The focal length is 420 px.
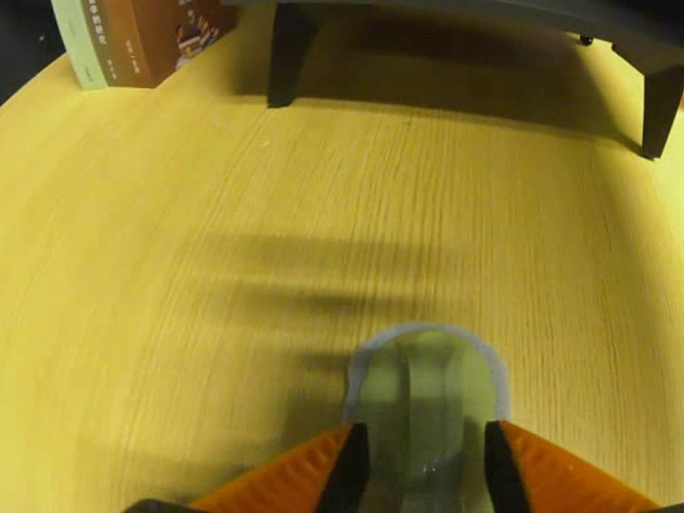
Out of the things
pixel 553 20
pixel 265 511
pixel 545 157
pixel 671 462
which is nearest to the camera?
pixel 265 511

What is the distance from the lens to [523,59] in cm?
36.5

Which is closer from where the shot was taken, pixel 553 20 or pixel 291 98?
pixel 553 20

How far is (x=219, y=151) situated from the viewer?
0.302 metres

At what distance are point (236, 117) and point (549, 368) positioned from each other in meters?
0.311

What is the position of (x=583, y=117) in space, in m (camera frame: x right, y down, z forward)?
(0.213, -0.144, 0.308)

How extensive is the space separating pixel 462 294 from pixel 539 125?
0.636 ft

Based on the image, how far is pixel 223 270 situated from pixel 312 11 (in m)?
0.233

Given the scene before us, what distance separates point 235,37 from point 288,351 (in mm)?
413

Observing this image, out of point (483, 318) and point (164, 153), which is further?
point (164, 153)

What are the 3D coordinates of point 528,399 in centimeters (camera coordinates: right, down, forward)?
(9.2, 8.5, 18.6)

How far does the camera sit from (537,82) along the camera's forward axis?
1.115 feet

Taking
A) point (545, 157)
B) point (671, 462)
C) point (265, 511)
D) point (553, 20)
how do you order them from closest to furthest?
point (265, 511)
point (671, 462)
point (553, 20)
point (545, 157)

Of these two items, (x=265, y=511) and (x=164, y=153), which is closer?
(x=265, y=511)

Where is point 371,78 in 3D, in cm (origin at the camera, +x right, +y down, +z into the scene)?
(2.1, -18.2, 34.5)

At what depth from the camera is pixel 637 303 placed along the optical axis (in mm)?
208

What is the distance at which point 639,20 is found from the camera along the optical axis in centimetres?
20.0

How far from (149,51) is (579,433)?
0.489 metres

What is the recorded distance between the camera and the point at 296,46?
11.80 inches

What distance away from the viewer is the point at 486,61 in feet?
1.182

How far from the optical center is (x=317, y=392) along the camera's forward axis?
0.200 metres

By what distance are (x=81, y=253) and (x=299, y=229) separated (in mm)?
165

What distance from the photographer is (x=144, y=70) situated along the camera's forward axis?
1.148 feet
